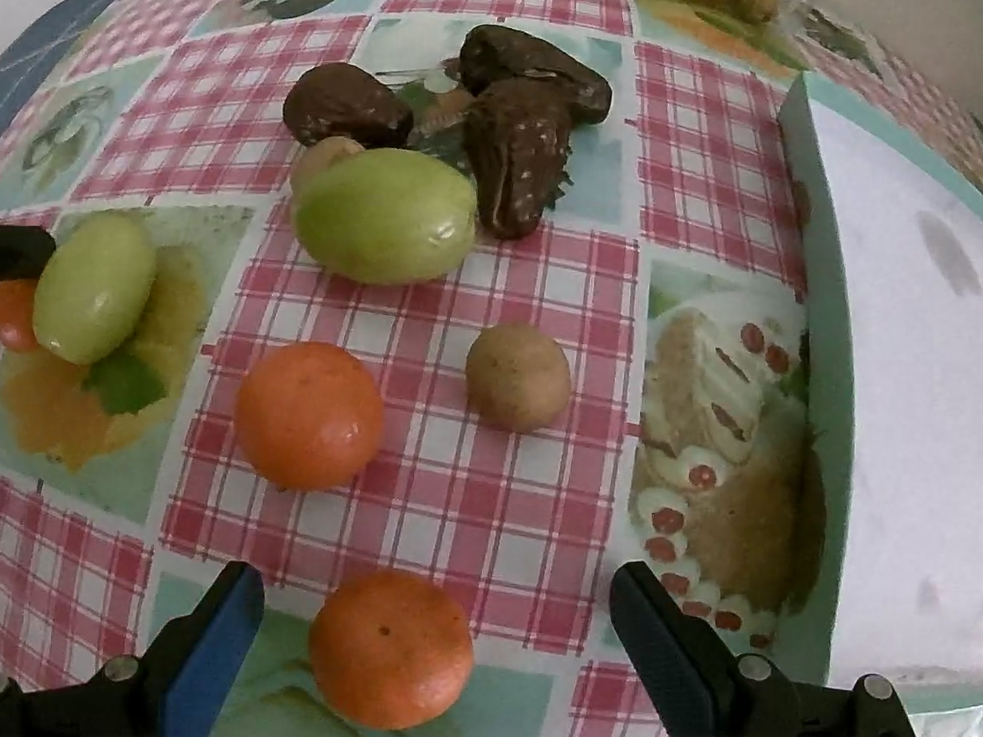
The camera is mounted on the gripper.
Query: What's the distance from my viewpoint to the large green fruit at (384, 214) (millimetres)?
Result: Approximately 110 millimetres
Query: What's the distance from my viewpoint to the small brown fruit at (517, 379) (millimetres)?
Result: Approximately 107 millimetres
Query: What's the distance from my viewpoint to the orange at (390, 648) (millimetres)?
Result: Approximately 91 millimetres
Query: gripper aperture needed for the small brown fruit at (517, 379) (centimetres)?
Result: Approximately 2.4 centimetres
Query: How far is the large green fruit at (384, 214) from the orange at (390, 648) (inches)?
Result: Approximately 3.9 inches
